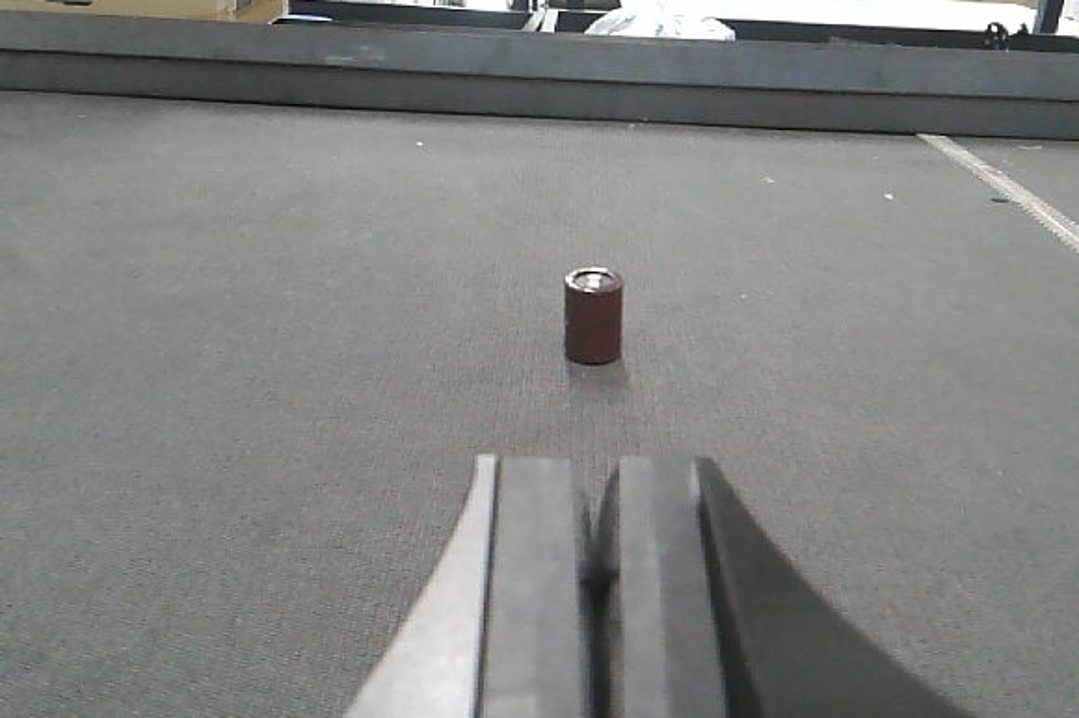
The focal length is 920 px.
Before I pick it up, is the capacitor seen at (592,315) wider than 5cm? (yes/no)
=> No.
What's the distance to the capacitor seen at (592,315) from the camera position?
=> 17.6in.
